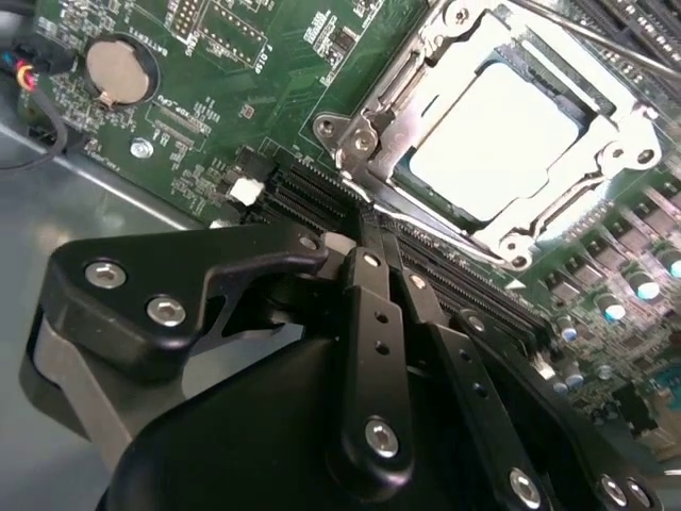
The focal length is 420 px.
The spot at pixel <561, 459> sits 8.4 cm from the camera.
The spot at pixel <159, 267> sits 7.7 cm from the camera.
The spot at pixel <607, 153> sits 13.7 cm from the camera.
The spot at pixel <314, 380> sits 7.6 cm from the camera.
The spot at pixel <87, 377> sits 6.5 cm from the camera.
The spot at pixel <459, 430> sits 7.5 cm from the camera.
